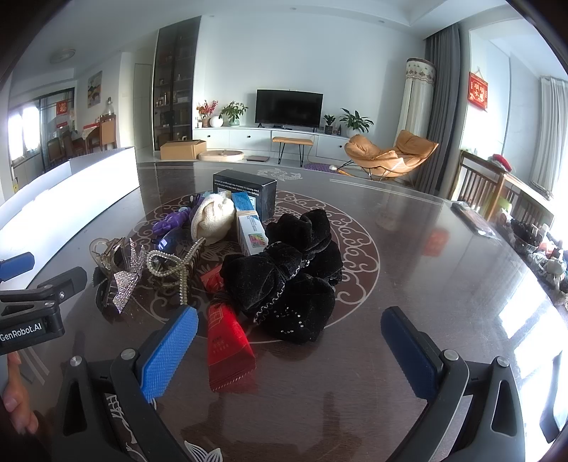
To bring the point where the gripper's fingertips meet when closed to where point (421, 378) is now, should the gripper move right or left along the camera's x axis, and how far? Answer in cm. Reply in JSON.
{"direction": "right", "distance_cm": 5.0}

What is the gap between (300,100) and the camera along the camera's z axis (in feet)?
8.147

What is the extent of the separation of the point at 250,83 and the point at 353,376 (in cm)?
335.0

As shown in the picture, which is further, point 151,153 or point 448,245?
point 151,153

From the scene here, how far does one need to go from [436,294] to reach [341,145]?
9.105ft

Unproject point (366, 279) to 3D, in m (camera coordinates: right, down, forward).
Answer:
(0.092, 0.042, 0.239)

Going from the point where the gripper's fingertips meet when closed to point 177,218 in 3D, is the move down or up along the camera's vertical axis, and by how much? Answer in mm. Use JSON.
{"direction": "up", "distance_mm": 68}

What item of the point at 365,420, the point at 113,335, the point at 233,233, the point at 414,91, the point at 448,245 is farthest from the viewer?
the point at 414,91

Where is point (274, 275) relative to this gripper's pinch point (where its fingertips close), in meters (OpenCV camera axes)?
(-0.011, -0.012, 0.033)

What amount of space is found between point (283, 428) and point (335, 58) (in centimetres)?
338.6

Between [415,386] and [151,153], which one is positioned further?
[151,153]

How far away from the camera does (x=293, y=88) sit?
2.445 metres

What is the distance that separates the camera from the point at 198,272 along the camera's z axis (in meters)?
0.226

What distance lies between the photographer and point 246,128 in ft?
8.693

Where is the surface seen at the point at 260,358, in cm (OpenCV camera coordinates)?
(-2.1, 9.0, 15.2)

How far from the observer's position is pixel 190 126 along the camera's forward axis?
275.0cm

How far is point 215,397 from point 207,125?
344.2cm

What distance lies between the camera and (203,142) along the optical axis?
2683 mm

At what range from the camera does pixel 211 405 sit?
113mm

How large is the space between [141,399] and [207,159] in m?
2.946

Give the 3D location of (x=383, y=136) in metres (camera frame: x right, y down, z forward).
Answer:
(1.360, -1.504, 2.605)

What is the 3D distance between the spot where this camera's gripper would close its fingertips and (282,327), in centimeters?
3.9

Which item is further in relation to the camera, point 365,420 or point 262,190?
point 262,190

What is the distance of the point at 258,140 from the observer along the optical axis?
2709 mm

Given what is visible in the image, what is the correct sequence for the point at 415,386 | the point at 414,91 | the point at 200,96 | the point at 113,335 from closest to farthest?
the point at 415,386 → the point at 113,335 → the point at 414,91 → the point at 200,96

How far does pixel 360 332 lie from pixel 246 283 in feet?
0.371

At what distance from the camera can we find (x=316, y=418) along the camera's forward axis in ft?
0.367
